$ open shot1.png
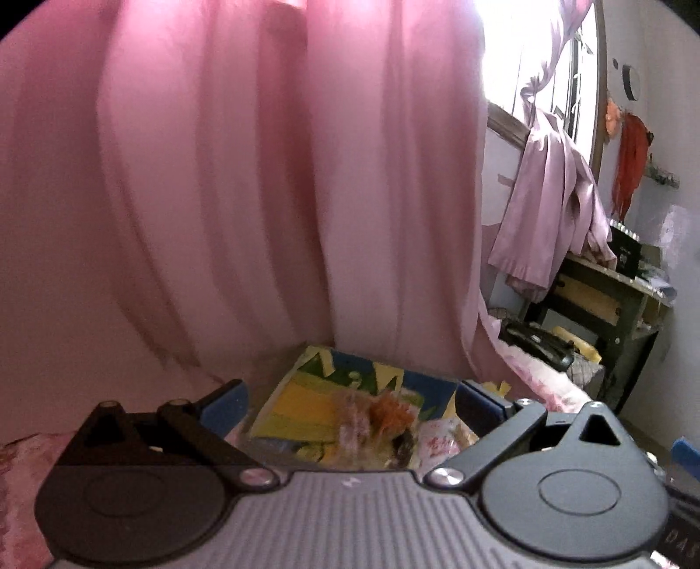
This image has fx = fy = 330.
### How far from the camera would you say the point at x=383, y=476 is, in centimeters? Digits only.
6.0

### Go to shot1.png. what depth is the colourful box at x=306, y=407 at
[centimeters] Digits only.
44.2

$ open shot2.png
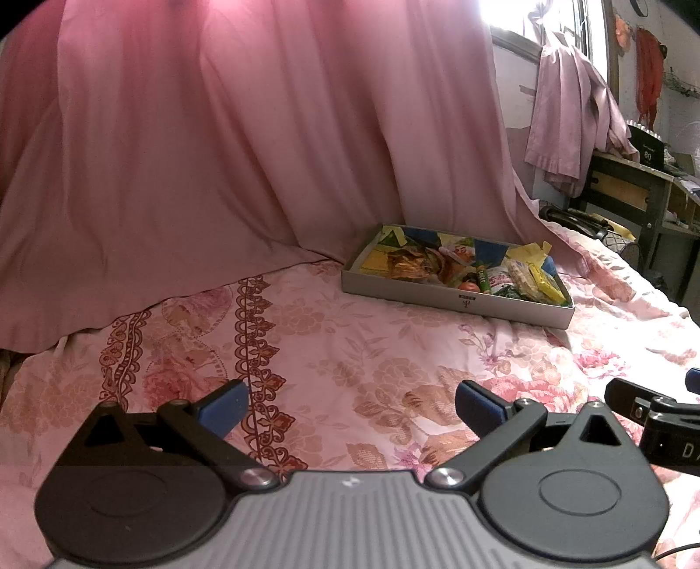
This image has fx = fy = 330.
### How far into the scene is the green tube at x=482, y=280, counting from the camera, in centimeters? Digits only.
47.7

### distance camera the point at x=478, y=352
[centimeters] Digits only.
37.4

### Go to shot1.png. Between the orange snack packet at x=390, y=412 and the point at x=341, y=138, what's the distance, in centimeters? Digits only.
35.7

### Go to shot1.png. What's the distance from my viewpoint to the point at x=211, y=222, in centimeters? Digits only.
37.7

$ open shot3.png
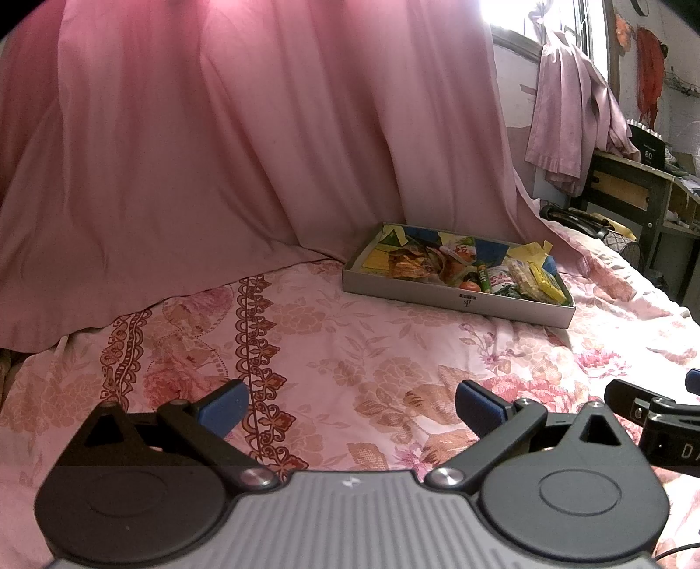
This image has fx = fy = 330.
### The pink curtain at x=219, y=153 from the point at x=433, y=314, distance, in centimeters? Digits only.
44.2

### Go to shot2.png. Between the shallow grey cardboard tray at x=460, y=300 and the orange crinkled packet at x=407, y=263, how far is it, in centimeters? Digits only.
9.5

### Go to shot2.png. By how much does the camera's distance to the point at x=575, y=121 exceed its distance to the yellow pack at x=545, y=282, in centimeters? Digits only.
23.3

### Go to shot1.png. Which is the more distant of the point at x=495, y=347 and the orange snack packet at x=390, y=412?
point at x=495, y=347

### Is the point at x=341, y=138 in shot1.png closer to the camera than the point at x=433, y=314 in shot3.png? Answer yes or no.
Yes

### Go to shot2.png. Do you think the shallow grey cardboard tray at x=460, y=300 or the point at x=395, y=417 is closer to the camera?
point at x=395, y=417

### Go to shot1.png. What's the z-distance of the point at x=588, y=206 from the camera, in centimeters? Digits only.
68.6

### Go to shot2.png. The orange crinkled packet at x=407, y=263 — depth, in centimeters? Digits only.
47.1

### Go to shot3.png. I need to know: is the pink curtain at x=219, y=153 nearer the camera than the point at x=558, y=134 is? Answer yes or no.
Yes

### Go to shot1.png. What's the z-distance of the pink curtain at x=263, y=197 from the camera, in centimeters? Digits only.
42.7

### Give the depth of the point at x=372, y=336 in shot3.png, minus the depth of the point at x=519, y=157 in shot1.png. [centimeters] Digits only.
-31.4

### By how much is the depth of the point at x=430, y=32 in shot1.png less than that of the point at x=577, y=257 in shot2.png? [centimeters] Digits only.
14.3

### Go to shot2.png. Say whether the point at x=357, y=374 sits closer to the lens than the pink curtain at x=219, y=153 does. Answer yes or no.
Yes

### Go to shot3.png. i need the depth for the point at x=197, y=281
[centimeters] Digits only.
44.6

